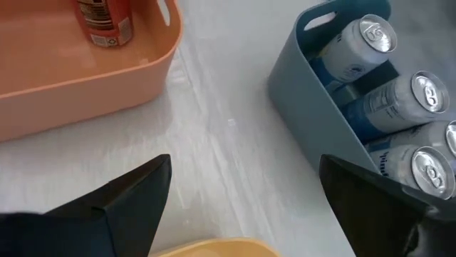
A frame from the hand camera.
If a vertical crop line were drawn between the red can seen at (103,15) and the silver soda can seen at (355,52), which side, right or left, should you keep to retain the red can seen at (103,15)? left
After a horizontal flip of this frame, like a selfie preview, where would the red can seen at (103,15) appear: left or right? right
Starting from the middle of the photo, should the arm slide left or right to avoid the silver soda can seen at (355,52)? left
